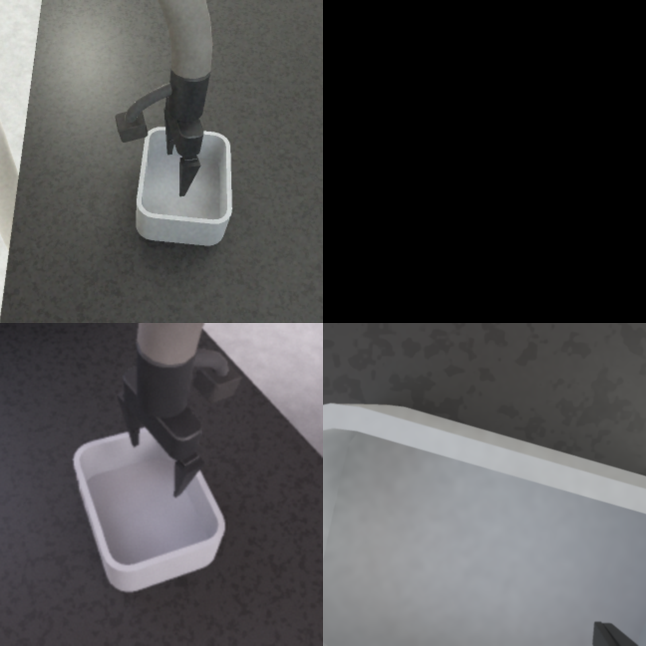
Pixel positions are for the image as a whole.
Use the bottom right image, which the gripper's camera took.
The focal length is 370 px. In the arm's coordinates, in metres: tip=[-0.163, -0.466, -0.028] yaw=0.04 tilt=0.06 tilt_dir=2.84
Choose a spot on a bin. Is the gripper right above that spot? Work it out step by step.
Bin: at (446, 537)
Spot straight below the gripper: (465, 540)
Gap right in the picture ≈ -0.008 m
Gap up in the picture ≈ 0.001 m
Picture right, in the arm's axes = (cos(yaw), sin(yaw)) = (cos(0.04), sin(0.04)) = (0.999, 0.040)
Picture up, in the arm's axes = (-sin(yaw), cos(yaw)) = (-0.040, 0.999)
Move = gap right × picture right + gap up × picture up = -0.008 × (0.999, 0.040) + 0.001 × (-0.040, 0.999) = (-0.008, 0.001) m
Goal = tip + move = (-0.163, -0.466) + (-0.008, 0.001) = (-0.171, -0.465) m
Length of the move = √((-0.008)² + 0.001²) = 0.008 m
Lined up (within 0.02 m)? 0.008 < 0.02, so yes
